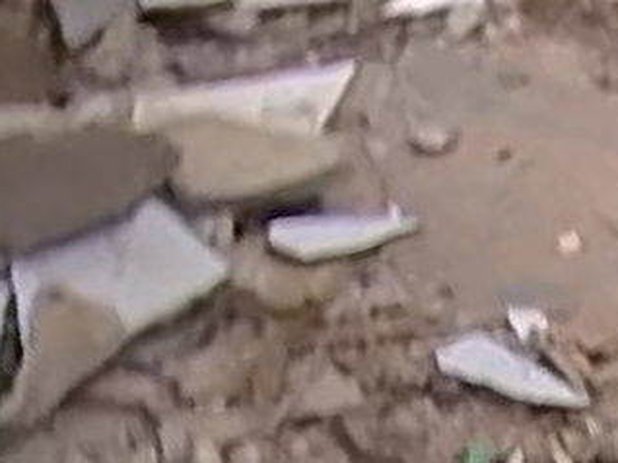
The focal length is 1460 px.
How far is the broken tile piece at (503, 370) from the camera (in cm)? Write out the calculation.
Edge pixels: (437, 347), (590, 404)
Actual span ≈ 9.2 cm
Apparent span = √((590 - 437)² + (404 - 347)²) = 163 px
Depth = focal length · actual span / apparent span = 1460 · 9.2 / 163 = 82.4 cm
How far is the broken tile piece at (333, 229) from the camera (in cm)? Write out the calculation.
Edge pixels: (267, 243), (419, 224)
Actual span ≈ 9.5 cm
Apparent span = √((419 - 267)² + (243 - 224)²) = 153 px
Depth = focal length · actual span / apparent span = 1460 · 9.5 / 153 = 90.7 cm
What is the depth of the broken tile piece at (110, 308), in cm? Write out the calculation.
Edge pixels: (0, 424), (220, 253)
Actual span ≈ 17.0 cm
Apparent span = √((220 - 0)² + (424 - 253)²) = 279 px
Depth = focal length · actual span / apparent span = 1460 · 17.0 / 279 = 89.0 cm
